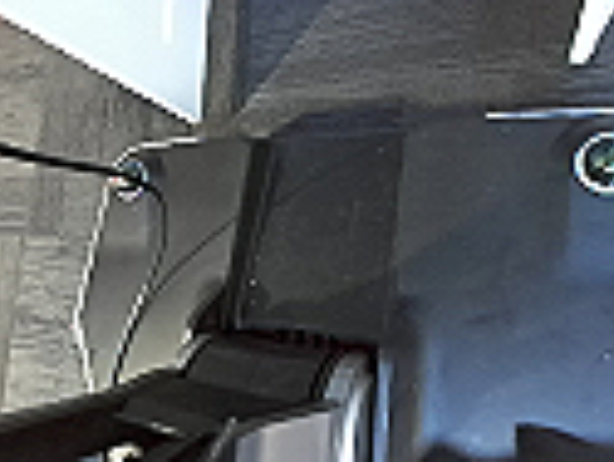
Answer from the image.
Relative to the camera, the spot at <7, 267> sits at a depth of 106.9 centimeters.
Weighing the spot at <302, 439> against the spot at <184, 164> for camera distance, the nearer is the spot at <302, 439>.
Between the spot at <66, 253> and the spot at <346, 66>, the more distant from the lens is the spot at <66, 253>.
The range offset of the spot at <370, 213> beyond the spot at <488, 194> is 7.8 centimeters.
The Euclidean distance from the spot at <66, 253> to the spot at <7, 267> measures 21.5 centimeters.
